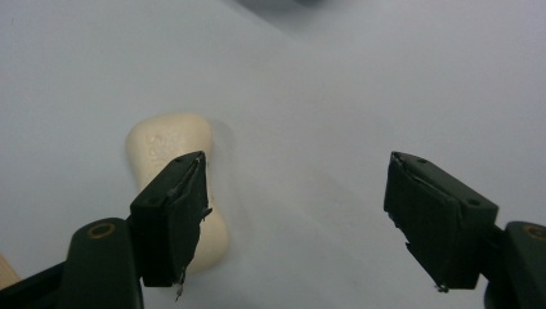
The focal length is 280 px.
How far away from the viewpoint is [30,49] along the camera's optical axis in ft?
0.68

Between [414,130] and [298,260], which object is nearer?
[298,260]

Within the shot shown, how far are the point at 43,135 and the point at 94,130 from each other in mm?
33

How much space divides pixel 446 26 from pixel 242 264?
0.24m

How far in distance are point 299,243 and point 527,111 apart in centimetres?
19.5

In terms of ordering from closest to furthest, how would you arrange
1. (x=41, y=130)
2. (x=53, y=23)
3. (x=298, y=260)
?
(x=298, y=260)
(x=41, y=130)
(x=53, y=23)

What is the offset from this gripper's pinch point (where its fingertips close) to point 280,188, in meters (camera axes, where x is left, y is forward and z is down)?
(0.004, 0.068, 0.016)

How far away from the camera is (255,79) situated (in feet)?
0.68

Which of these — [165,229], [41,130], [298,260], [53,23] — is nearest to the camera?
[165,229]

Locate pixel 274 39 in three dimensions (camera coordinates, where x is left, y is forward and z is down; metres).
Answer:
(-0.002, 0.218, -0.090)

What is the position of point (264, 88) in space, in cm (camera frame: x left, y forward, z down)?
(0.6, 20.4, -4.8)

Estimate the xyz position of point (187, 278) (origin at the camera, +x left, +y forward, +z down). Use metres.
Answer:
(0.049, 0.162, 0.072)

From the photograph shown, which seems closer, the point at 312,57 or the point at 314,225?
the point at 314,225

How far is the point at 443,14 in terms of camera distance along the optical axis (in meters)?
0.23

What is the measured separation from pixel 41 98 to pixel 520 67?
0.36 m

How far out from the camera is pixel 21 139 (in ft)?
0.60

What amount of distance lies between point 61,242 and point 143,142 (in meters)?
0.08

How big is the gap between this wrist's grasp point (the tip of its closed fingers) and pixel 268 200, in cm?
7.0

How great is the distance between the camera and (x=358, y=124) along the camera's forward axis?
0.646ft

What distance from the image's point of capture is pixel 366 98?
8.01 inches

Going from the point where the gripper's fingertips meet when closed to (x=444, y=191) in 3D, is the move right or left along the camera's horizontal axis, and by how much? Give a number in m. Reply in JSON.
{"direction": "right", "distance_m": 0.035}

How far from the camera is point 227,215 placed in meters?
0.17

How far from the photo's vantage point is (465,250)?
6.7cm

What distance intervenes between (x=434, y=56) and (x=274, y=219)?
17.7 cm

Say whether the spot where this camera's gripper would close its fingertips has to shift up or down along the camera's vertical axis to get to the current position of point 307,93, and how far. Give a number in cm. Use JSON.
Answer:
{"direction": "up", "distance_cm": 5.1}

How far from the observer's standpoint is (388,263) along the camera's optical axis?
16.9cm

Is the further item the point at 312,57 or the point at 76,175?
the point at 312,57
